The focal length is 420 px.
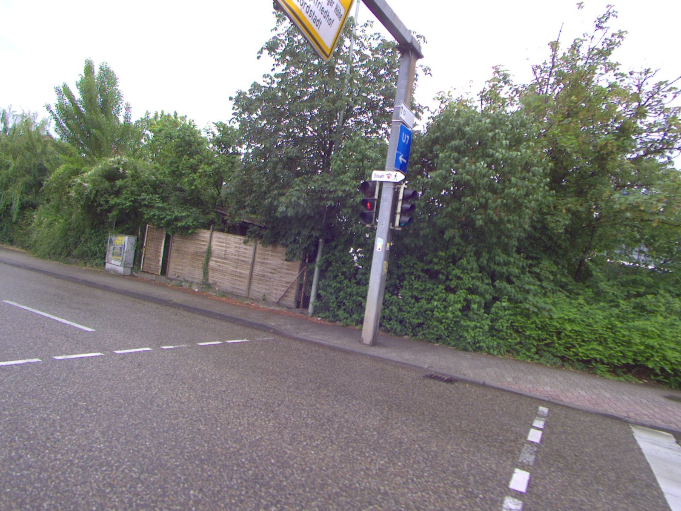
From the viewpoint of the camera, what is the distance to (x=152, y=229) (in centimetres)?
1534

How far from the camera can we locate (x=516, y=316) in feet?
30.4

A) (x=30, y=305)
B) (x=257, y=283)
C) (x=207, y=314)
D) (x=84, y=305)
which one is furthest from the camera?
(x=257, y=283)

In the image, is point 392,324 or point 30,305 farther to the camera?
point 392,324

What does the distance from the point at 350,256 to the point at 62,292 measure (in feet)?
23.9

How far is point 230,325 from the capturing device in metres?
9.32

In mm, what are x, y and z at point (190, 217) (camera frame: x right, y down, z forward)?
(-5007, -1201, 14254)

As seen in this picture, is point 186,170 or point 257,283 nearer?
point 257,283

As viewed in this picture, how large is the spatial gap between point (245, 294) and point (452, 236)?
278 inches

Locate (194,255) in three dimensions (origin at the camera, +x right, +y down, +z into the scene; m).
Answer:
(-4.88, 0.01, 14.26)

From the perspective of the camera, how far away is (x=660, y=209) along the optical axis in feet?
28.8

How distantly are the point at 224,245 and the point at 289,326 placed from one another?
5.00 meters

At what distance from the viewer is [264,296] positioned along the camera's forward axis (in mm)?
12606

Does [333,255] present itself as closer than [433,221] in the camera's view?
No

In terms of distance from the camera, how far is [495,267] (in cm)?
945

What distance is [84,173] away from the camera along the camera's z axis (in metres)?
16.8

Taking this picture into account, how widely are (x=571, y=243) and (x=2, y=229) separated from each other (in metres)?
30.0

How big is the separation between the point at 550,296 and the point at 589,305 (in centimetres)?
99

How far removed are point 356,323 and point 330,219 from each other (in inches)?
105

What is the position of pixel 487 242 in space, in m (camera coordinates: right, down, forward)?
(3.84, -0.33, 10.79)

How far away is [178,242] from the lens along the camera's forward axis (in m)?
14.7

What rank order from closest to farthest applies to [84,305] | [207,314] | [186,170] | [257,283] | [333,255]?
[84,305], [207,314], [333,255], [257,283], [186,170]

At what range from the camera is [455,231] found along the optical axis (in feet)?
28.3
